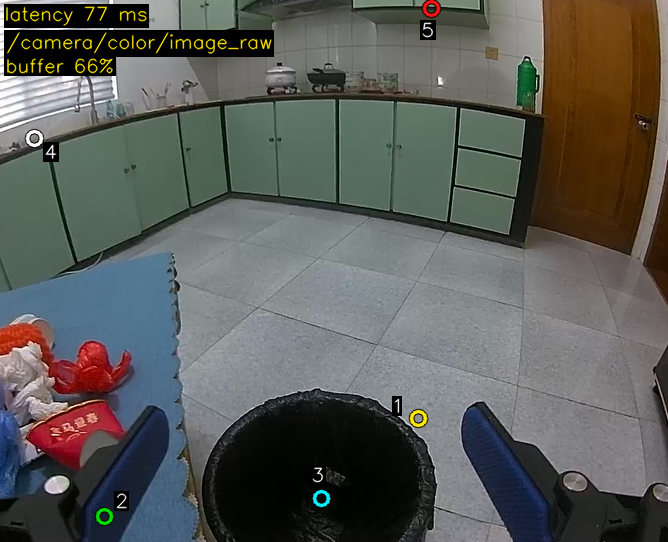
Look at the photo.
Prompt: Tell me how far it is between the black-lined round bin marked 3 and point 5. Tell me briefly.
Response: roughly 231 cm

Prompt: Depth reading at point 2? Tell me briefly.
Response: It's 6 cm away.

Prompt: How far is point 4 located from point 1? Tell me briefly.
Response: Just about 244 cm.

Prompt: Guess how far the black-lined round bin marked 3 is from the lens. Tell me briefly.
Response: Maybe 62 cm.

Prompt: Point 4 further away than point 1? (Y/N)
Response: Y.

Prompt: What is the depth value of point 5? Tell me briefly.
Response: The camera is 166 cm from point 5.

